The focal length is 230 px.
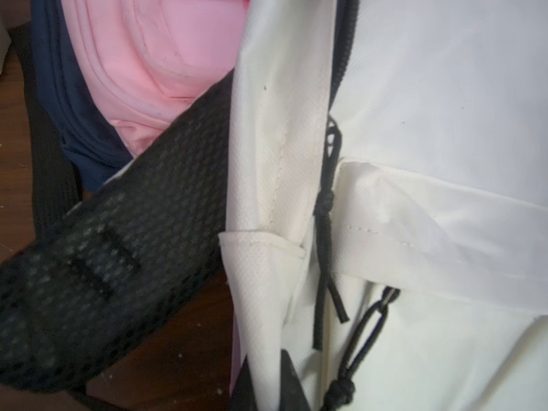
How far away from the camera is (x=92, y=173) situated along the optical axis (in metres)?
0.144

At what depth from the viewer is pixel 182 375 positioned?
0.140m

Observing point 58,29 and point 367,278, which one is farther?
point 58,29

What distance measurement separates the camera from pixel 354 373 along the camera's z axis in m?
0.101

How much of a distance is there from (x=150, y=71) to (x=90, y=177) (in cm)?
8.0

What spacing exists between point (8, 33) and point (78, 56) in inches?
5.93

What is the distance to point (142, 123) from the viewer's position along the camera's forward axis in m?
0.117

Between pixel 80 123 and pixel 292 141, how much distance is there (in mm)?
142

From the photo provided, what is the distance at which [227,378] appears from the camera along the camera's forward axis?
14.6 cm

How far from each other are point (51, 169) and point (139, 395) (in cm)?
15.4

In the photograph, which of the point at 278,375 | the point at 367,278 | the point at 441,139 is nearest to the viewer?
the point at 278,375

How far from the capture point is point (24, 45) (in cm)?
18.5

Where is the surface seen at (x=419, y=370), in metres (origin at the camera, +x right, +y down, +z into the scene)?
(0.067, 0.072, 0.109)

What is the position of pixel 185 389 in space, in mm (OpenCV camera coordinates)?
(-55, 107, 138)

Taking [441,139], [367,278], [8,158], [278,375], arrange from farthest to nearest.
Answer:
[8,158], [441,139], [367,278], [278,375]

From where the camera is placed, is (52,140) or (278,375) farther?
(52,140)

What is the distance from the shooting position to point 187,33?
13.4 cm

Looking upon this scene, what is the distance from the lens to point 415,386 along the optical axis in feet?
0.352

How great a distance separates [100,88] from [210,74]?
0.055 m

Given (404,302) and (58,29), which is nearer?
(404,302)

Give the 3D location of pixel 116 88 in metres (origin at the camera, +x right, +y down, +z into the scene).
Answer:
(-0.079, -0.055, 0.112)

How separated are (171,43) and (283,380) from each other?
0.516 feet

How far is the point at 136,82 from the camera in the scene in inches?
4.56
